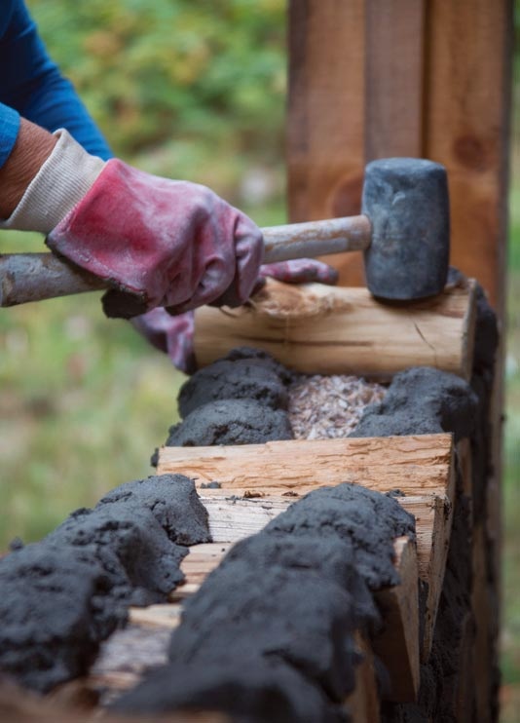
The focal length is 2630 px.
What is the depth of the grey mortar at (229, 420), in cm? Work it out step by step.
Endpoints: (169, 433), (291, 428)
True size ≈ 9.6 cm
Apparent size = √((291 − 169)² + (433 − 428)²) = 122 px
Distance from the camera = focal length × true size ÷ apparent size = 2630 × 9.6 ÷ 122 = 207.0 cm
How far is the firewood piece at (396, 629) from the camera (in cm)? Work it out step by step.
Endpoints: (397, 538), (396, 702)
True size ≈ 11.4 cm
Apparent size = √((397 − 396)² + (702 − 538)²) = 164 px
Distance from the camera = focal length × true size ÷ apparent size = 2630 × 11.4 ÷ 164 = 182.8 cm
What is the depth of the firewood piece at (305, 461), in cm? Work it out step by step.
Endpoints: (159, 458), (454, 467)
True size ≈ 22.2 cm
Apparent size = √((454 − 159)² + (467 − 458)²) = 295 px
Distance from the camera = focal length × true size ÷ apparent size = 2630 × 22.2 ÷ 295 = 197.9 cm
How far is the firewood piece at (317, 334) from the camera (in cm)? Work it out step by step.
Endpoints: (195, 327), (474, 327)
True size ≈ 23.1 cm
Apparent size = 474 − 195 = 279 px
Distance from the camera = focal length × true size ÷ apparent size = 2630 × 23.1 ÷ 279 = 217.8 cm
